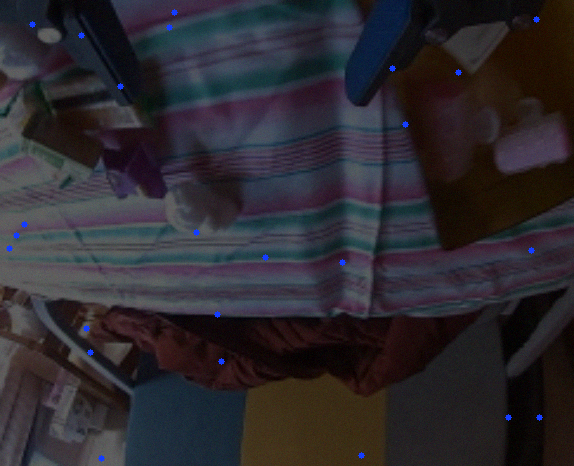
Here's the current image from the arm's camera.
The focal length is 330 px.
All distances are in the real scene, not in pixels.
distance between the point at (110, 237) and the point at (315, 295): 254 millimeters
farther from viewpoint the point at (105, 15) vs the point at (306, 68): The point at (306, 68)
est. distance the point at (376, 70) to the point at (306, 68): 129 millimeters
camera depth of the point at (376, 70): 90 millimeters
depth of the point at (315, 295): 381 millimeters
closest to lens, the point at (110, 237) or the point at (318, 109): The point at (318, 109)
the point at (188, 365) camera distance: 525 millimeters
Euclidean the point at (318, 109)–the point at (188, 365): 483 millimeters
